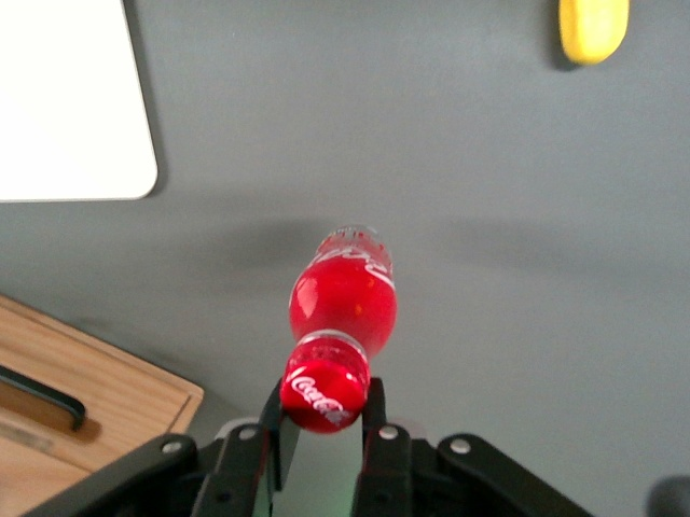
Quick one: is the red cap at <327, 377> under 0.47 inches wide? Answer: no
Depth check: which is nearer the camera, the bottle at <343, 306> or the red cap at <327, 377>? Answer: Pretty sure it's the red cap.
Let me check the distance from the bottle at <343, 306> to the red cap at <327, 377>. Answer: ~1.9 inches
